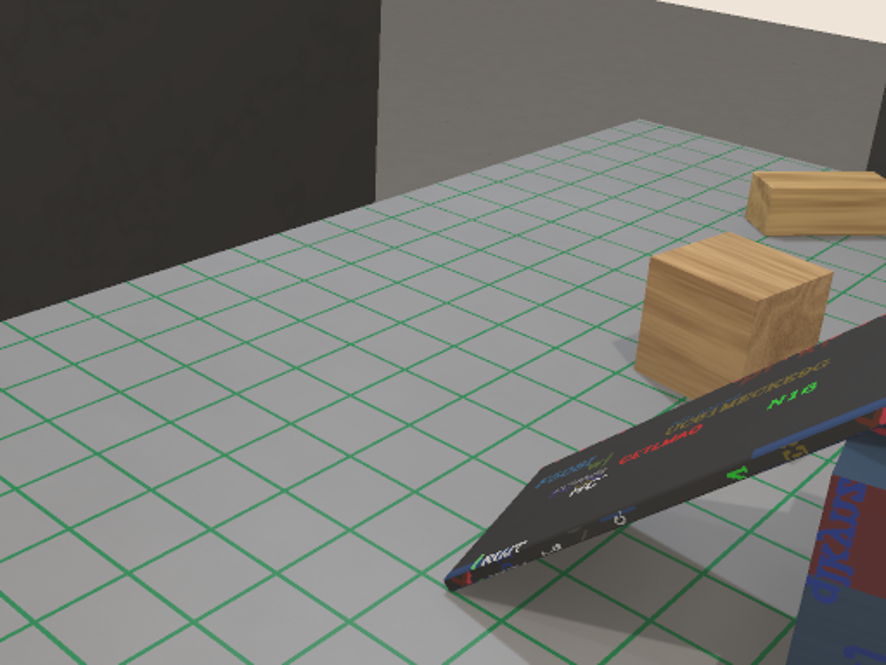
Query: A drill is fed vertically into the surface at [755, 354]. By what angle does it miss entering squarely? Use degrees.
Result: 89
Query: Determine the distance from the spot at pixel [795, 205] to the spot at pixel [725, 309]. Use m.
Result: 0.19
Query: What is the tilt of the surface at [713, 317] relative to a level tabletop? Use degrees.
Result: 90
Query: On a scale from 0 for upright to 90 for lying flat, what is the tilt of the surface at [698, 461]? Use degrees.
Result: 49
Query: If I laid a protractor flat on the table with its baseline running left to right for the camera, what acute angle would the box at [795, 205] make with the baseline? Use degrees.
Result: 9
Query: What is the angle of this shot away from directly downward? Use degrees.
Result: 64
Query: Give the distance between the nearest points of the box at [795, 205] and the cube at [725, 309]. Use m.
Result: 0.12
